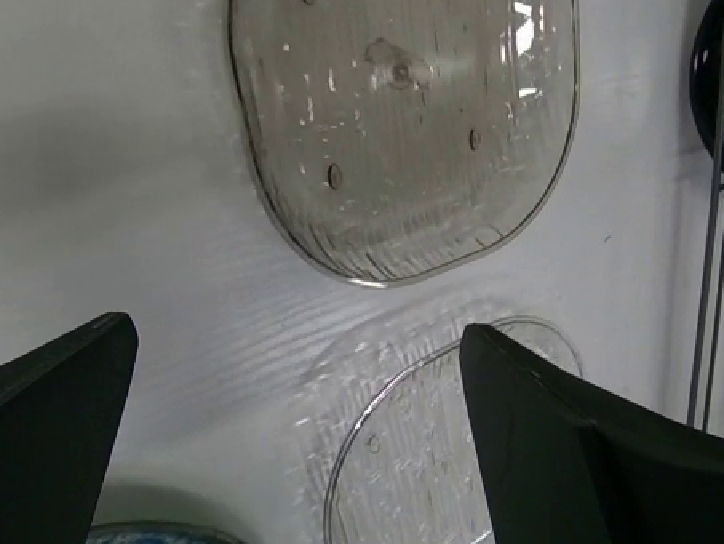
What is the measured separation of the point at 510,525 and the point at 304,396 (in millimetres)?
132

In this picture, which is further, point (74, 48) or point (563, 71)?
point (563, 71)

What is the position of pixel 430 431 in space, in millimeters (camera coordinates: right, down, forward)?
(29, 69, 276)

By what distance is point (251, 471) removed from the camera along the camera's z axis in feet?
0.76

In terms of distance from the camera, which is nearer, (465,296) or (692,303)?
(465,296)

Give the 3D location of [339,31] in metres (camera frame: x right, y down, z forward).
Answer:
(-0.008, -0.081, 0.210)

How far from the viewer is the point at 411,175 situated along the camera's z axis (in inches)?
9.45

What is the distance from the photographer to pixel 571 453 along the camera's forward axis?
86mm

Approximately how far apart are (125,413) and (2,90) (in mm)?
104

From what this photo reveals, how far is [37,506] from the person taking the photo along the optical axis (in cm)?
9.9

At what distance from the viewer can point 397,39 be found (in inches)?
8.79

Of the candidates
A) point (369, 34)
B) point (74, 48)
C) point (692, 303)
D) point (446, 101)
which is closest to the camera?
point (74, 48)

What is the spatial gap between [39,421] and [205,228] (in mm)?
107

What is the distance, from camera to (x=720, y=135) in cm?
29.8

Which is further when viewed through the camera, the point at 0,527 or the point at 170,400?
the point at 170,400

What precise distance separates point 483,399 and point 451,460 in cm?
16.6

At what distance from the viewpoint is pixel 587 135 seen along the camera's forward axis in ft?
0.95

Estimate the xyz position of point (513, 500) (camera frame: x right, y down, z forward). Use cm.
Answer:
(2.6, 4.0, 11.2)

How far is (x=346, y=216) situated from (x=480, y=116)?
71 mm

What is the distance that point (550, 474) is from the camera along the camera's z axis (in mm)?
94

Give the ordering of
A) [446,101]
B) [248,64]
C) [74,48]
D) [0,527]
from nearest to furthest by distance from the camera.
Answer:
[0,527] < [74,48] < [248,64] < [446,101]

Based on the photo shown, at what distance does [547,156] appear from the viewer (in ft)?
0.91

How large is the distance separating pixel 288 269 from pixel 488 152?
9.8 centimetres
